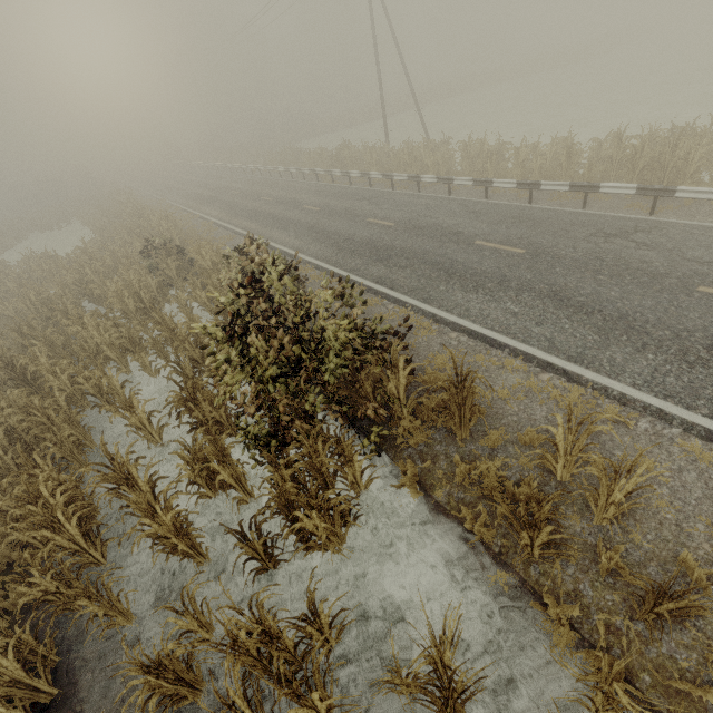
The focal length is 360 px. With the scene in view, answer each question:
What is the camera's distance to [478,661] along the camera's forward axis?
4.45 m

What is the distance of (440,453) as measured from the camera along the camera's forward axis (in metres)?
6.36

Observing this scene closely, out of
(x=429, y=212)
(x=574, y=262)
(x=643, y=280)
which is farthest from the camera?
(x=429, y=212)

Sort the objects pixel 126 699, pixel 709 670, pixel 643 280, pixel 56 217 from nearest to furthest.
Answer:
1. pixel 709 670
2. pixel 126 699
3. pixel 643 280
4. pixel 56 217

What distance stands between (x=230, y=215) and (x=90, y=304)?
380 inches

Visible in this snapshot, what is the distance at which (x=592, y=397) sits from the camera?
6516mm

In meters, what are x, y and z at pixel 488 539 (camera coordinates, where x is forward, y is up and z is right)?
(5.17, -2.66, 1.91)

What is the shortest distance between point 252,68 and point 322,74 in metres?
12.8

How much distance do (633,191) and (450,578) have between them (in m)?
12.4

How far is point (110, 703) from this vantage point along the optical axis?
482cm

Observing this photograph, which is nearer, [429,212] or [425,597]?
[425,597]

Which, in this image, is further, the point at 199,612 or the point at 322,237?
the point at 322,237

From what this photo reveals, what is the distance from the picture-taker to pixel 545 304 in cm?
855

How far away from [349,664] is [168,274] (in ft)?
47.8

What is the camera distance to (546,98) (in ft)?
111

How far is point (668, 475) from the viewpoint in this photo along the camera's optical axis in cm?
523

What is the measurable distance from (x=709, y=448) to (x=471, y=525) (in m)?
3.76

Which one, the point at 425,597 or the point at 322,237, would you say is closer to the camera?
the point at 425,597
